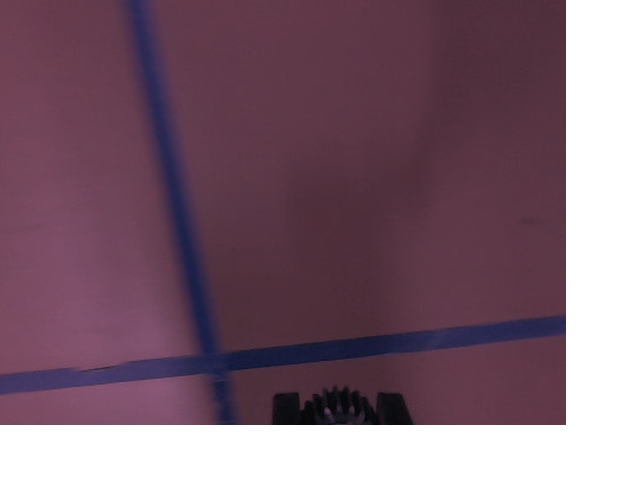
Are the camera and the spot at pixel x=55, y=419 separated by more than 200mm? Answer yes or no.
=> Yes.
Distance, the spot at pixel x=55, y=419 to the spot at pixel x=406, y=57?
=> Around 232mm.
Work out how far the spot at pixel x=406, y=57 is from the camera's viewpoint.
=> Around 229mm.
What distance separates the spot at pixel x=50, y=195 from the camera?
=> Around 242mm.
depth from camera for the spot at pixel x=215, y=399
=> Around 261mm.
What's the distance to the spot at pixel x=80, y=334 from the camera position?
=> Around 254mm.
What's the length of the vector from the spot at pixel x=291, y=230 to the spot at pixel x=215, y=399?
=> Around 90mm.
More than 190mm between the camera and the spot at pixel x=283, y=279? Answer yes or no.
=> Yes.
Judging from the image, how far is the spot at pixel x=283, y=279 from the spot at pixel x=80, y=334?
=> Around 97mm.
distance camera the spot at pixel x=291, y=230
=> Around 244mm.
